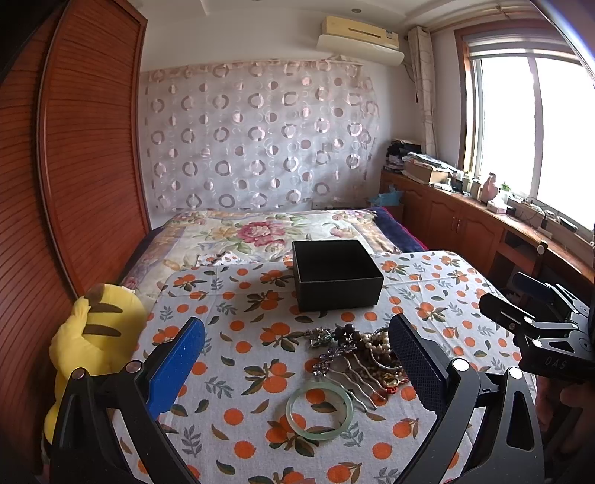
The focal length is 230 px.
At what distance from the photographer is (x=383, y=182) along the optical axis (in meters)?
2.207

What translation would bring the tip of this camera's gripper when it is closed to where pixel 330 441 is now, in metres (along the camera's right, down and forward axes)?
(0.033, 0.151, 0.038)

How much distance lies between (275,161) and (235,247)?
1237 mm

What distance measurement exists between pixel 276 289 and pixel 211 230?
98.1cm

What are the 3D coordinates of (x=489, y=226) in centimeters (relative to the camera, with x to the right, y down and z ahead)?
(118.2, -16.3, 103.3)

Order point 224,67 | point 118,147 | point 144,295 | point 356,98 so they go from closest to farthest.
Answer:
point 144,295 < point 118,147 < point 224,67 < point 356,98

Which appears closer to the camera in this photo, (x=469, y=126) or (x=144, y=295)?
(x=144, y=295)

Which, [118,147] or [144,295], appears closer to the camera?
[144,295]

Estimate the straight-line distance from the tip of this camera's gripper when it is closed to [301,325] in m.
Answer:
0.195

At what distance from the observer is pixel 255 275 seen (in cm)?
42.1

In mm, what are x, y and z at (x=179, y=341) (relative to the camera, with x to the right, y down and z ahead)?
(-50, 37, 82)

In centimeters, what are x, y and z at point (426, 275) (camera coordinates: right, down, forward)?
(26.7, 4.6, 41.8)

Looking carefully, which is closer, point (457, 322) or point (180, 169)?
point (457, 322)

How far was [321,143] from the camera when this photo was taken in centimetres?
198.6

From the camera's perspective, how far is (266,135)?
6.160ft

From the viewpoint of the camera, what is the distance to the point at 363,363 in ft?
0.823

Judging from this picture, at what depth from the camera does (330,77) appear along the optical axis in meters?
1.673

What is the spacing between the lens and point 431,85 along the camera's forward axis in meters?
1.482

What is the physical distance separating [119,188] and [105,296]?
2.348 ft

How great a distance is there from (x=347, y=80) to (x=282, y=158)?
1044mm

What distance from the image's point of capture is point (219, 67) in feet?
4.814

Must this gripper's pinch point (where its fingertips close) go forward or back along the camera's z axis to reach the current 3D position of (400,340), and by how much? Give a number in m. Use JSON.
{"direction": "back", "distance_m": 0.038}

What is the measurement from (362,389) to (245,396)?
13.2 cm

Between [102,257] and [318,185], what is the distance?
193.8cm

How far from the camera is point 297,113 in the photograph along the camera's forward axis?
181.6 cm

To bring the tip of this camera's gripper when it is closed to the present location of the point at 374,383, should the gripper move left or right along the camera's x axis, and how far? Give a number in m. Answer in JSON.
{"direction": "right", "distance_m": 0.091}

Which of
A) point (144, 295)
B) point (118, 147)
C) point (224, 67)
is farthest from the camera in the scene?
point (224, 67)
